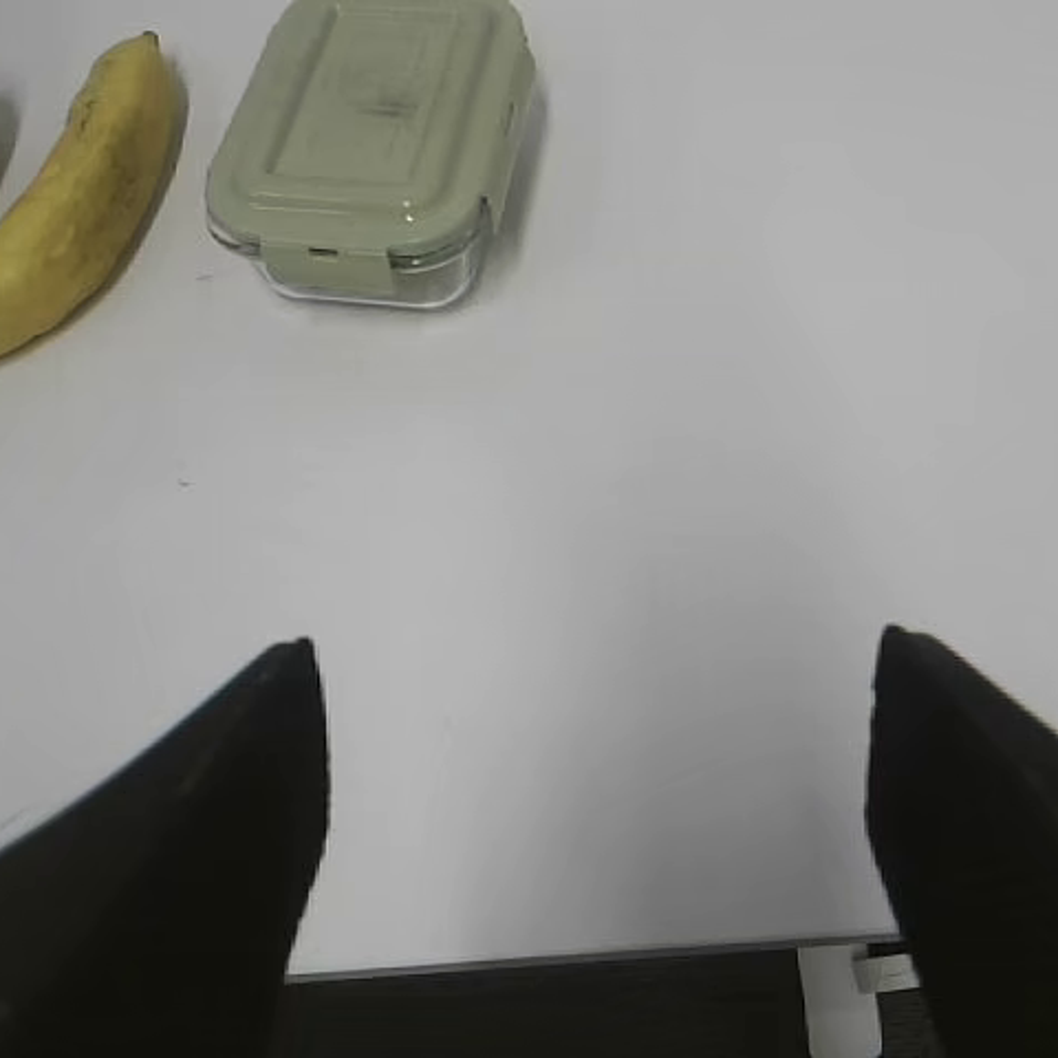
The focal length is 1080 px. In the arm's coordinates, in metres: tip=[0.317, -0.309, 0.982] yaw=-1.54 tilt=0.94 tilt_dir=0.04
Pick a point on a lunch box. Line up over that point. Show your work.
Lunch box: pixel (373, 144)
Where the gripper would land: (601, 951)
Error right in the picture ~ -0.077 m
Error up in the picture ~ 0.264 m
Picture right, in the arm's axes = (cos(yaw), sin(yaw)) = (cos(-1.54), sin(-1.54)) = (0.031, -1.000)
Picture up, in the arm's axes = (-sin(yaw), cos(yaw)) = (1.000, 0.031)
Move = error right * picture right + error up * picture up = -0.077 * (0.031, -1.000) + 0.264 * (1.000, 0.031) = (0.262, 0.085) m
New position = tip + move = (0.317, -0.309) + (0.262, 0.085) = (0.579, -0.224) m
Distance to move = sqrt(0.262**2 + 0.085**2) = 0.275 m
Already lined up (within 0.02 m)? 0.275 >= 0.02, so no
